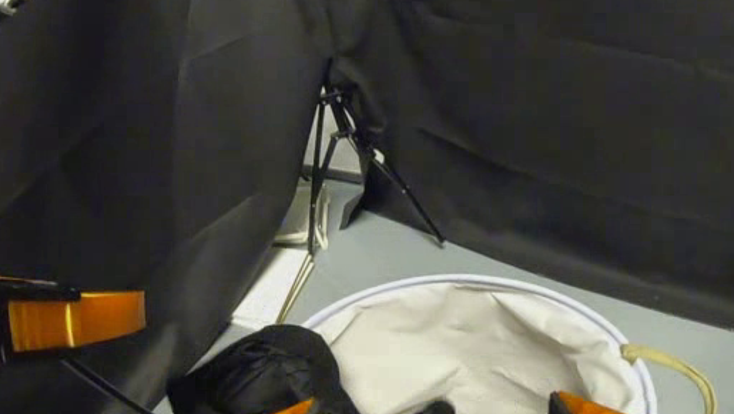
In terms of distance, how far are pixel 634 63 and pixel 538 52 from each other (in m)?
0.178

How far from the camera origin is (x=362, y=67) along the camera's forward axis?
1.015m

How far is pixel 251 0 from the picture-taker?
894mm

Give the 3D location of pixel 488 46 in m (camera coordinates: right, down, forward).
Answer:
(0.222, -0.344, 0.789)

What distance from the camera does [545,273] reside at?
3.258 ft

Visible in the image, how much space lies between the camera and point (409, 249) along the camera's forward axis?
1176 millimetres

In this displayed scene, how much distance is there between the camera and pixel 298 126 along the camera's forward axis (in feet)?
3.635

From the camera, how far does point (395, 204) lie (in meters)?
1.186

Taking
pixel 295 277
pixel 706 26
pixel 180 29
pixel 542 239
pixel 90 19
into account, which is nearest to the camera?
pixel 706 26

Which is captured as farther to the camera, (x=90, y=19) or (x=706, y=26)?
(x=90, y=19)

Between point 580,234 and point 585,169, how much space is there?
0.189 meters

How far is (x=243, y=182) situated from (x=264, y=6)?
1.577ft

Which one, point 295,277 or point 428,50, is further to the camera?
point 295,277

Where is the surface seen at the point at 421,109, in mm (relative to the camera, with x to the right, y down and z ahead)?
(118, -246, 986)

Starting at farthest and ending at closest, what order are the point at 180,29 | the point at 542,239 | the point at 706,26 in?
the point at 542,239 → the point at 180,29 → the point at 706,26

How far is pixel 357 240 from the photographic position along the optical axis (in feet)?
4.075

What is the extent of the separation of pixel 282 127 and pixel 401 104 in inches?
11.73

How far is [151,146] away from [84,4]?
0.393 m

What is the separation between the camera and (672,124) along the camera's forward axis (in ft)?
2.099

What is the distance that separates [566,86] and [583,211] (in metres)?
0.311

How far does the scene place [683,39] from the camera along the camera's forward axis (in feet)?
1.772

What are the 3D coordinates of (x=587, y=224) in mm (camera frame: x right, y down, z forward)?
(466, 46, 885)

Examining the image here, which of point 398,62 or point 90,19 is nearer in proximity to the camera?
point 90,19
